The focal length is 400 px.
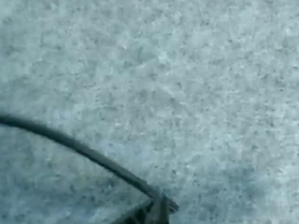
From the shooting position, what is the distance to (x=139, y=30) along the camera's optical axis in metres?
0.159

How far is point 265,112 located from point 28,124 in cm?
8.7

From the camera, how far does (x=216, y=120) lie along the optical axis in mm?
149

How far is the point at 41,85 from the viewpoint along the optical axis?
15.2 centimetres

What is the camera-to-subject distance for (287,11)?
6.46 inches

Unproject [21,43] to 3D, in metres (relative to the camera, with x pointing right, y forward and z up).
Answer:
(-0.047, 0.157, 0.025)

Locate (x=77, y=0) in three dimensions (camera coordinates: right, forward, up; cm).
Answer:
(-2.7, 16.3, 4.3)

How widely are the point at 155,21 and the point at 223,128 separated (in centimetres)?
5.0

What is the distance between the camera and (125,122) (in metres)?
0.148

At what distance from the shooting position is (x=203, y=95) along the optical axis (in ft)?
0.499

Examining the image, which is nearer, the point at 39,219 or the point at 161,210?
the point at 161,210

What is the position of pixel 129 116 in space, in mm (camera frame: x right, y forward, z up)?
(-7, 149, -2)

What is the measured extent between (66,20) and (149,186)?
0.071 meters

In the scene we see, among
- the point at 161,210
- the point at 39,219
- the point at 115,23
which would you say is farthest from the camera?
the point at 115,23

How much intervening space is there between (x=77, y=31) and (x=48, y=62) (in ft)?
0.053

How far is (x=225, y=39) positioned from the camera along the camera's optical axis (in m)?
0.159

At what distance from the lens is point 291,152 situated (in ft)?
0.479

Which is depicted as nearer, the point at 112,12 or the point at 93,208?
the point at 93,208

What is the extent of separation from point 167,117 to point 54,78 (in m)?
0.043

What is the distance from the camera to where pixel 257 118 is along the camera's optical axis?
0.150 metres

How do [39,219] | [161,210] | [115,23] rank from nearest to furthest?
1. [161,210]
2. [39,219]
3. [115,23]

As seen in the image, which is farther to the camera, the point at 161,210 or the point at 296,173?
the point at 296,173
